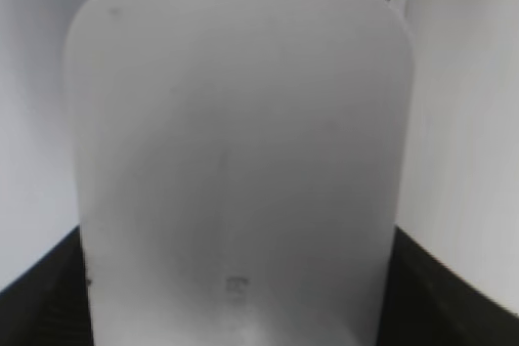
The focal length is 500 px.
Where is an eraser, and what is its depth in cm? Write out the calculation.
Location: (235, 176)
Endpoints: (78, 192), (397, 192)
Size in the image = 397 - 78 = 319 px
Real size ~ 6.1 cm
Distance = focal length * real size / size in the image = 500 * 6.1 / 319 = 9.6 cm
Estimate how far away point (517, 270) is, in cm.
19.1
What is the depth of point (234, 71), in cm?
8.8
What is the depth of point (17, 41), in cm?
13.3
